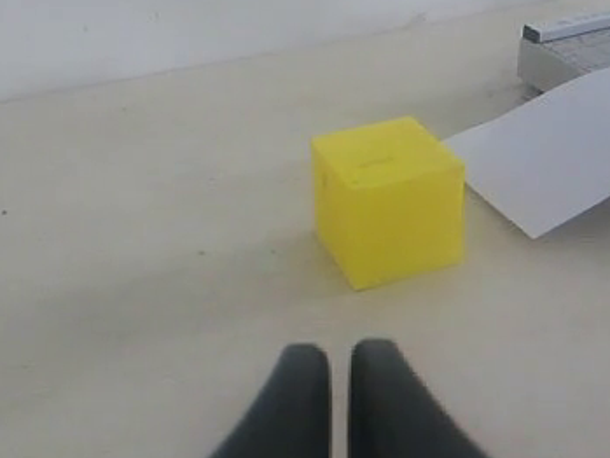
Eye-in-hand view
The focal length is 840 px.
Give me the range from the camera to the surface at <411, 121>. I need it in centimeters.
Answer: 45.4
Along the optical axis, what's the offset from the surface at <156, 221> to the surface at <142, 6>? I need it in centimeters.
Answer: 15.9
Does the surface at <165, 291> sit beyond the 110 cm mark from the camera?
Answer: no
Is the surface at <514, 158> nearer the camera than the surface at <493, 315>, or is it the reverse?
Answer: surface at <493, 315>
